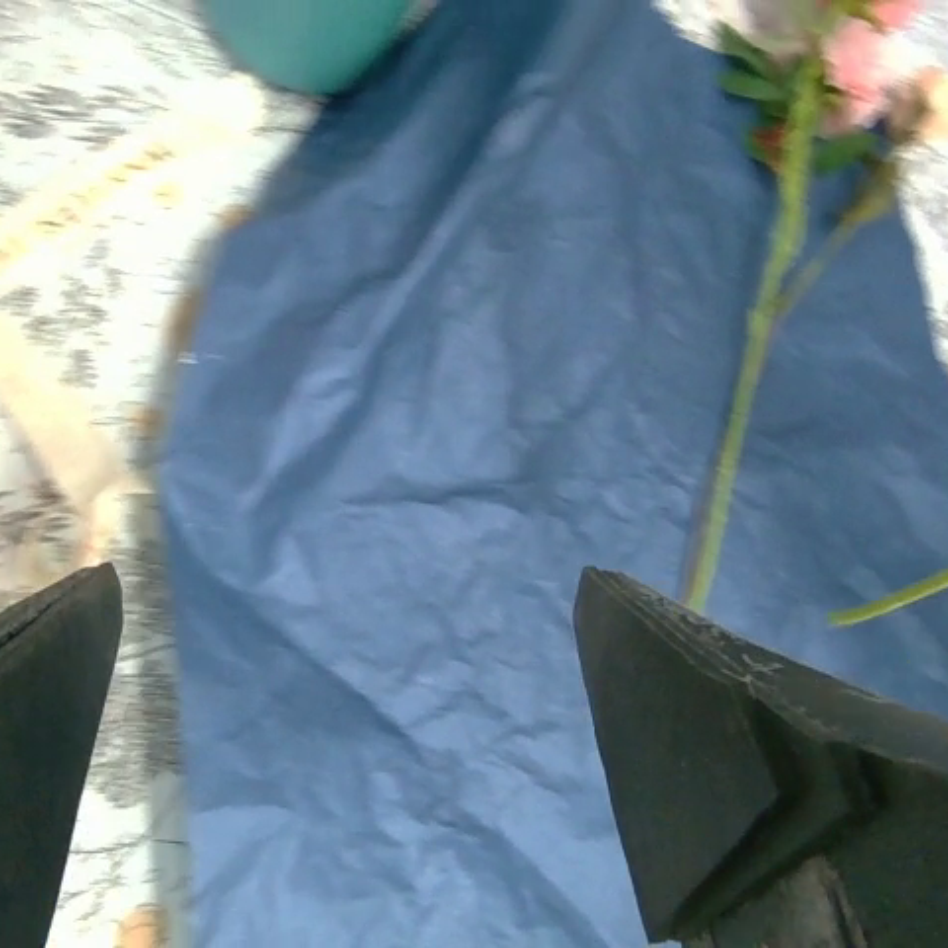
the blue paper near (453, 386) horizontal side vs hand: right
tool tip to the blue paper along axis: 0.22 m
